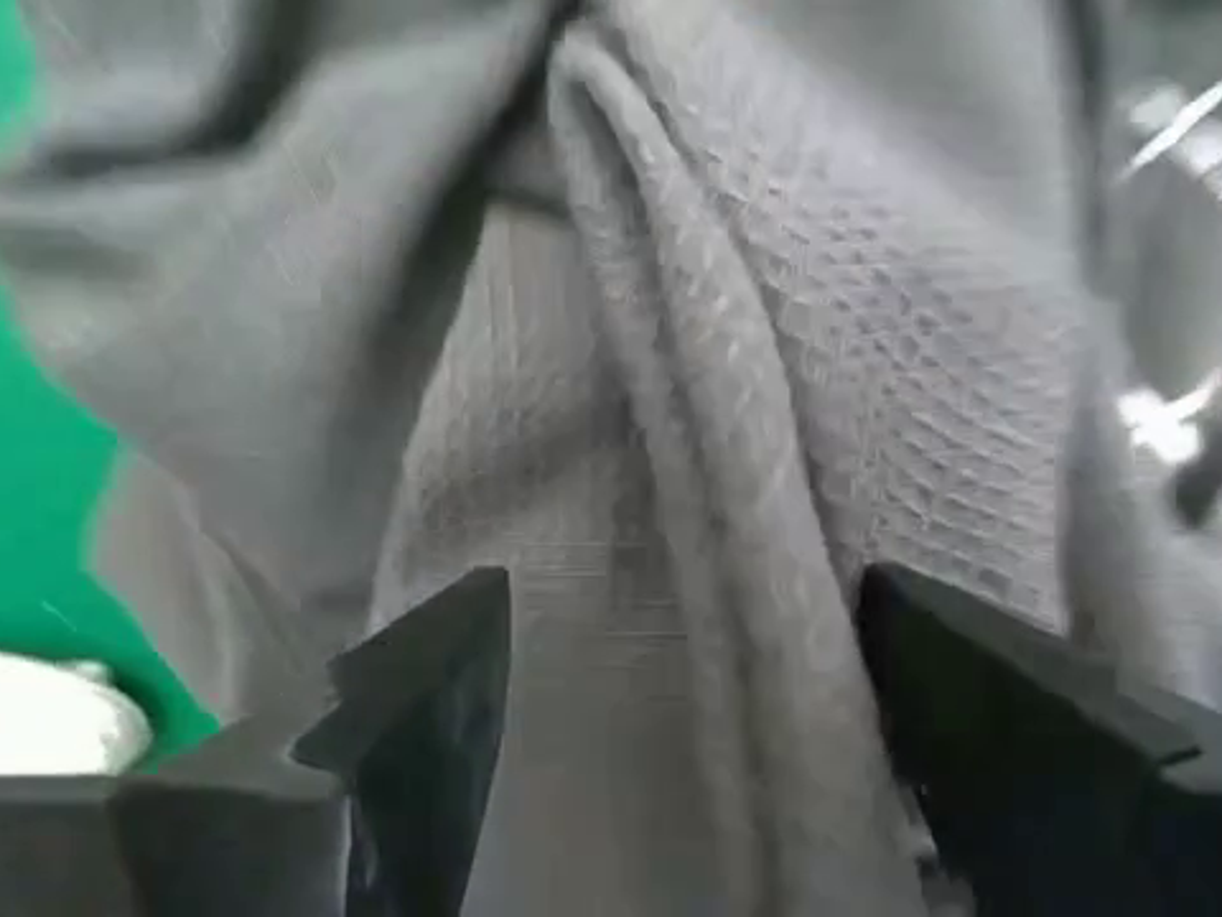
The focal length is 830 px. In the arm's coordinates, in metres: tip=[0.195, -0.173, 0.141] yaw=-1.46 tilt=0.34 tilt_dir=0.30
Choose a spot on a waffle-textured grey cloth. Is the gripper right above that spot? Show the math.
Waffle-textured grey cloth: pixel (785, 393)
Where the gripper would land: (695, 603)
Offset right in the picture ≈ 0.009 m
Offset up in the picture ≈ 0.027 m
Picture right, in the arm's axes = (cos(yaw), sin(yaw)) = (cos(-1.46), sin(-1.46)) = (0.111, -0.994)
Picture up, in the arm's axes = (-sin(yaw), cos(yaw)) = (0.994, 0.111)
Move = offset right * picture right + offset up * picture up = 0.009 * (0.111, -0.994) + 0.027 * (0.994, 0.111) = (0.028, -0.006) m
Target = tip + move = (0.195, -0.173) + (0.028, -0.006) = (0.223, -0.179) m
Distance to move = sqrt(0.028^2 + (-0.006)^2) = 0.029 m
Lined up (within 0.02 m)? 0.029 >= 0.02, so no
